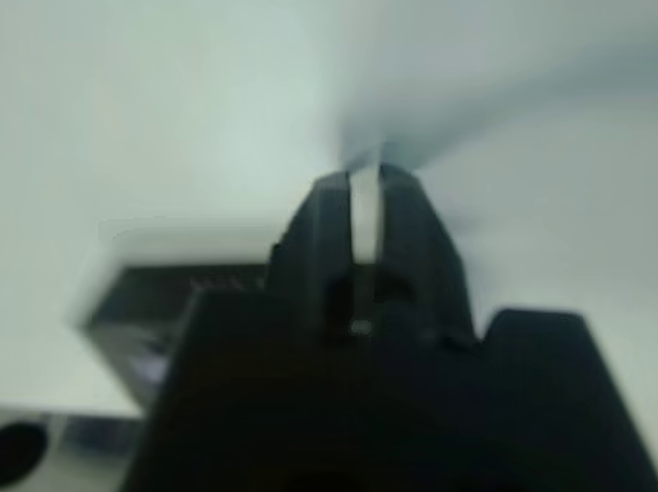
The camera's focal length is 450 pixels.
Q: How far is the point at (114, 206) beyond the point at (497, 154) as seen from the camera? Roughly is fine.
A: About 4 cm.
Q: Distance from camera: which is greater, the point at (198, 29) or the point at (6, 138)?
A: The point at (6, 138).
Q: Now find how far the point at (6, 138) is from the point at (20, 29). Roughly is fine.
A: About 4 cm.
